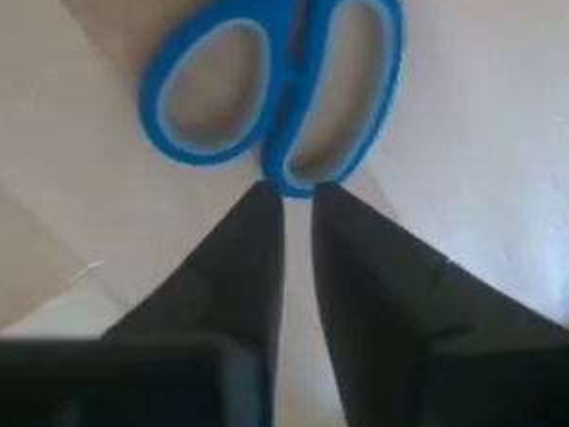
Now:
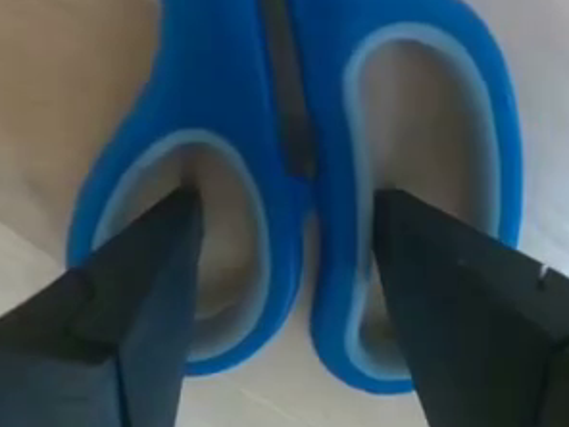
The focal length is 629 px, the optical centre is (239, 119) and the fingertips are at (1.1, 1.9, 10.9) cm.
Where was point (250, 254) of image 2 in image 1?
[241, 99]
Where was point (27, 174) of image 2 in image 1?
[123, 16]
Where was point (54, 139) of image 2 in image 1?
out of view
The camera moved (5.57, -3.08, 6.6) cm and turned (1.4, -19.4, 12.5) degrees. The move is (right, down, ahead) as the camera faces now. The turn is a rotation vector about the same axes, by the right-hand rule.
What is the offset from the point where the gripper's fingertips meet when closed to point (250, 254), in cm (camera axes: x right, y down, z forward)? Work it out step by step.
In image 1: (241, 99)
Lens distortion: small
Without the rotation = (241, 99) rotated by (-1.4, 19.4, -12.5) degrees = (458, 89)
Disparity in x = 458 − 250 = 208 px
Pixels from centre = 458 − 239 = 219 px
Depth = (focal length × move right − pixels from centre × move ahead) / disparity = (629 × 5.57 − 219 × 6.6) / 208 = (3503.53 − 1445.4) / 208 = 2058.13 / 208 = 9.9 cm
Right of the camera = (x − centre x) × depth / focal length = (250 − 239) × 9.9 / 629 = 0.2 cm
Down from the camera = (y − centre y) × depth / focal length = (254 − 119) × 9.9 / 629 = 2.1 cm
From the fingertips = (right, down, depth) − fingertips = (0.2, 2.1, 9.9) − (1.1, 1.9, 10.9) = (-0.9, 0.2, -1.0) cm
Between the fingers? yes
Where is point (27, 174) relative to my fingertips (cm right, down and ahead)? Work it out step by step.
In image 1: (123, 16)
Lens distortion: small
Without the rotation = (123, 16) rotated by (-1.4, 19.4, -12.5) degrees = (319, 37)
Disparity in x = 319 − 27 = 292 px
Pixels from centre = 319 − 239 = 80 px
Depth = (focal length × move right − pixels from centre × move ahead) / disparity = (629 × 5.57 − 80 × 6.6) / 292 = (3503.53 − 528) / 292 = 2975.53 / 292 = 10.2 cm
Right of the camera = (x − centre x) × depth / focal length = (27 − 239) × 10.2 / 629 = -3.4 cm
Down from the camera = (y − centre y) × depth / focal length = (174 − 119) × 10.2 / 629 = 0.9 cm
From the fingertips = (right, down, depth) − fingertips = (-3.4, 0.9, 10.2) − (1.1, 1.9, 10.9) = (-4.5, -1.0, -0.7) cm
Between the fingers? maybe
